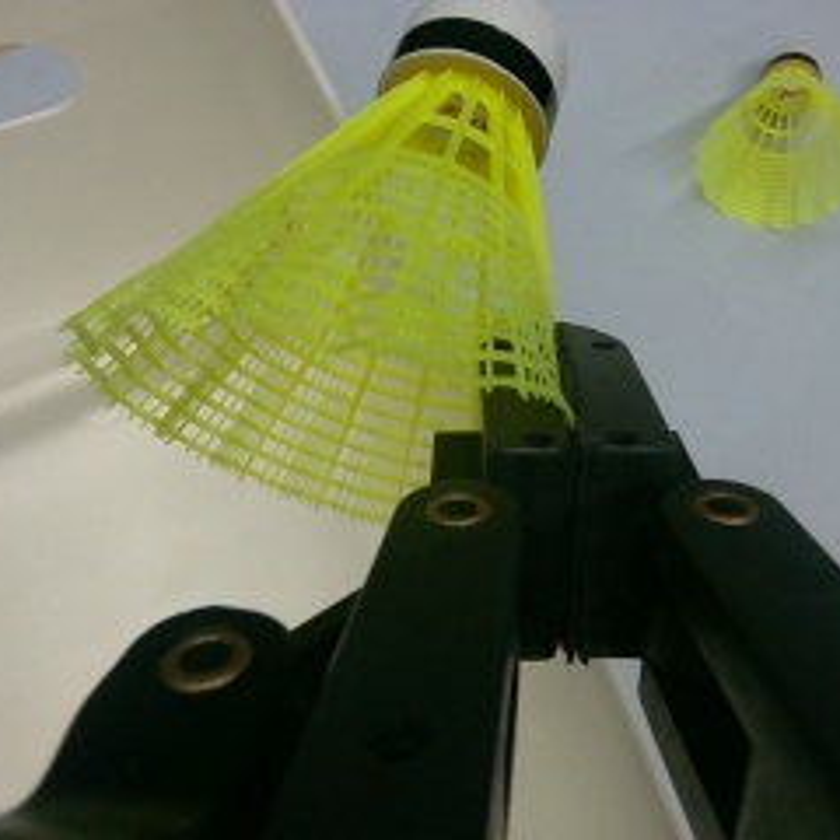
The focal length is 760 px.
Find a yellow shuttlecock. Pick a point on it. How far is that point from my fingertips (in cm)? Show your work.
Where the fingertips would meet: at (527, 387), depth ≈ 10.8 cm
Yellow shuttlecock: at (785, 148), depth ≈ 31.8 cm
Ahead = object depth − fingertip depth = 31.8 − 10.8 = 21.0 cm
Right of the fingertips ≈ 11.8 cm
Down from the fingertips ≈ -10.9 cm
Total distance = √(ahead² + right² + down²) = √(21.0² + 11.8² + (-10.9)²) = 26.4 cm
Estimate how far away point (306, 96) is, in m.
0.163
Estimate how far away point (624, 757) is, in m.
0.264
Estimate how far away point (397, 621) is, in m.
0.063
